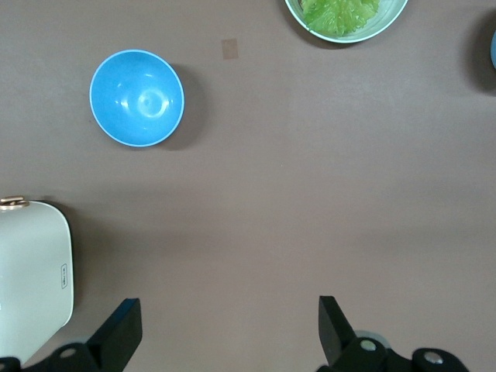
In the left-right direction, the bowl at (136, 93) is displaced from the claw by 167 mm left.
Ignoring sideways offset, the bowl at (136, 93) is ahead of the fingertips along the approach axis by 319 mm.
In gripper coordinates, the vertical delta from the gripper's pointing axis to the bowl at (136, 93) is 185 mm up.
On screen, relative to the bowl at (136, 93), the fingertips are lower.
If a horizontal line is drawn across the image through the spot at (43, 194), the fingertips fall below it.
